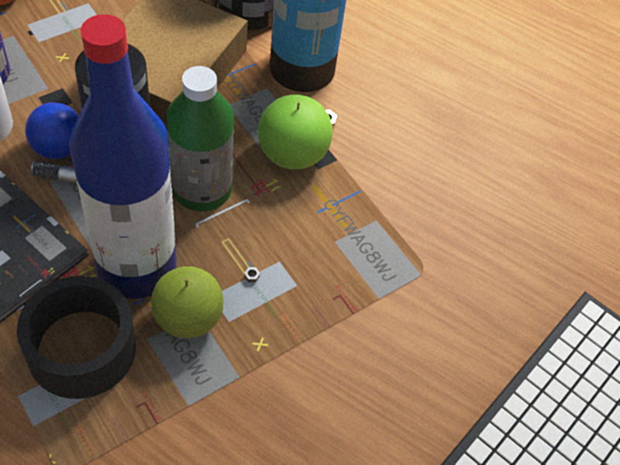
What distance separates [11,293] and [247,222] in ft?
0.768

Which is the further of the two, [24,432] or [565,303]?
[565,303]

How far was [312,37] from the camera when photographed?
0.919 metres

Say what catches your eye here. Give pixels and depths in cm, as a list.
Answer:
- bottle (201, 142): 79.5 cm
- ball (50, 129): 86.0 cm
- nut (253, 271): 84.6 cm

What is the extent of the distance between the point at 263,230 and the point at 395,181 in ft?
0.507

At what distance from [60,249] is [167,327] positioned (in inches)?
5.68

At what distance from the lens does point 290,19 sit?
2.975 feet

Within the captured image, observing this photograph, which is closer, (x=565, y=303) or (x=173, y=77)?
(x=565, y=303)

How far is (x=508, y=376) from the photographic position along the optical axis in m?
0.812

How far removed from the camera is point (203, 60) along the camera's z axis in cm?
93.4

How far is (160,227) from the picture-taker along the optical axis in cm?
74.9

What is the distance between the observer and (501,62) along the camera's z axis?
41.05 inches

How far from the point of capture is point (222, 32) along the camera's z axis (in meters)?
0.961

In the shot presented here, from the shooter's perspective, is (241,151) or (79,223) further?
(241,151)

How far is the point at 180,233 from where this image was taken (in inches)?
34.11

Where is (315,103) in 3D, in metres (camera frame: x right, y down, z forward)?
(0.006, -0.131, 0.891)

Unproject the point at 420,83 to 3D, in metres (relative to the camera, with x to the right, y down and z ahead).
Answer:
(0.127, -0.172, 1.012)

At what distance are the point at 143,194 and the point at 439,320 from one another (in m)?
0.314
